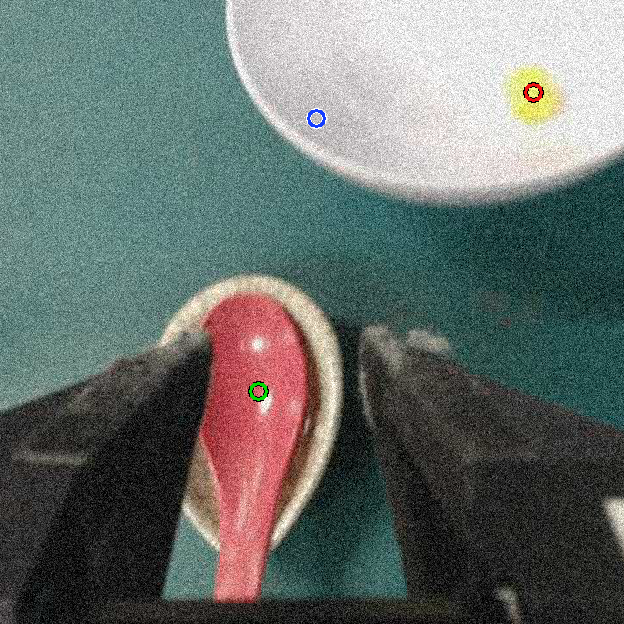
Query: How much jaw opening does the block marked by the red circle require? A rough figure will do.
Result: 17 mm
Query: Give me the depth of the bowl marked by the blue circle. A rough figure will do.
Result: 272 mm
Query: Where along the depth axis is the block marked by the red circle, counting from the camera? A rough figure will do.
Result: 285 mm
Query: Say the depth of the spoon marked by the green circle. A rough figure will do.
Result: 263 mm
